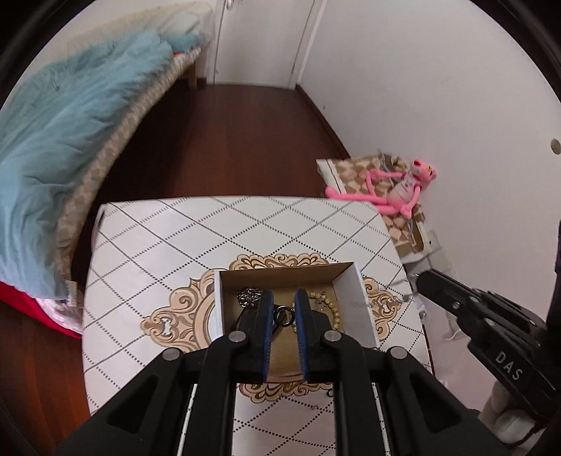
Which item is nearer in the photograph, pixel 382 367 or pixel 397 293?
pixel 382 367

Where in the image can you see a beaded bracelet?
(332,308)

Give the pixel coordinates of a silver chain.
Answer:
(248, 295)

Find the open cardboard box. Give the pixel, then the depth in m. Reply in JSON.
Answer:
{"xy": [362, 301], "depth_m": 0.252}

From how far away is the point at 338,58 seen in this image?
1.13 m

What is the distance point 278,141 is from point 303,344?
4.530 ft

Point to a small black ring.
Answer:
(283, 315)

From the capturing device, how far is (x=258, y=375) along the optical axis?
66 mm

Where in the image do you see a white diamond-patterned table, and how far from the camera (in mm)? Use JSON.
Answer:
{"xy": [158, 252], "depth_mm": 291}

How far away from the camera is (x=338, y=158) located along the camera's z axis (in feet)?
4.39

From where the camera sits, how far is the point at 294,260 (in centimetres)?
33.9

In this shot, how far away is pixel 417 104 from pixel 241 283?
0.98 metres

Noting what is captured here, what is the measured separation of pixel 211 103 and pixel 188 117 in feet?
1.03

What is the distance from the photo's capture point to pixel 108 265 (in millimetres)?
255

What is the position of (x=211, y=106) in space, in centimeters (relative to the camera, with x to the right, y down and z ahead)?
(-56.3, -104.5, 140.4)

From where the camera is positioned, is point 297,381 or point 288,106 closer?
point 297,381

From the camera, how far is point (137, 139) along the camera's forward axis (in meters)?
1.04

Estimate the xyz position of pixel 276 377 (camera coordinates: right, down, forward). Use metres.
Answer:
(-0.008, 0.182, 0.239)

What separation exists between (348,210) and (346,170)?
499 mm

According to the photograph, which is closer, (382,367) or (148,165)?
(382,367)

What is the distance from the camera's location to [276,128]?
137.4cm

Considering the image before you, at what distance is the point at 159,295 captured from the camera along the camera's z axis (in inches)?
10.23
